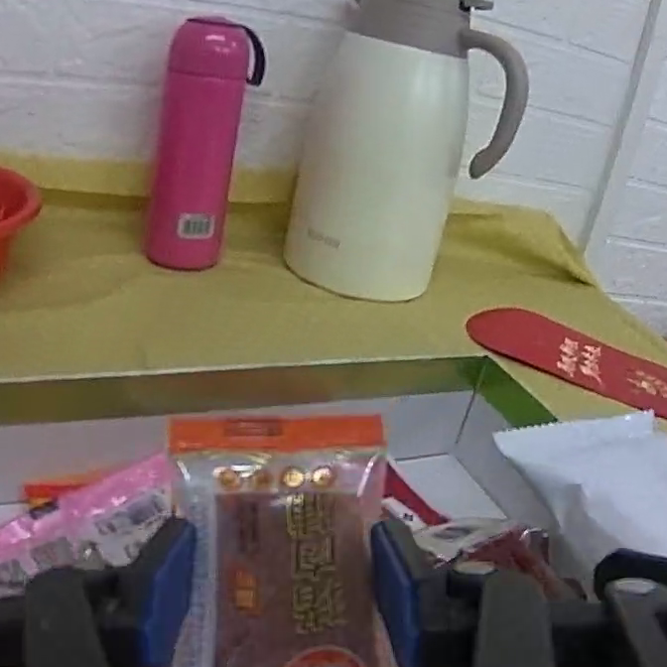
Which way, left or right, should the white thermos jug be dragged across the image to reach the green snack box at [219, 376]?
left

Locate the red envelope first; is the pink bottle on its left or right side in the image?
left

I need to know whether the pink bottle is narrow enough for fingers that open to 4 in. Is it? (yes/no)
yes

Which is true of the white thermos jug compared with the green snack box at [219, 376]: it is farther from the camera, or it is closer to the camera?
farther

The red envelope is staying where it is; to get the green snack box at [219, 376] there, must it go farther from the camera or closer to it?
farther

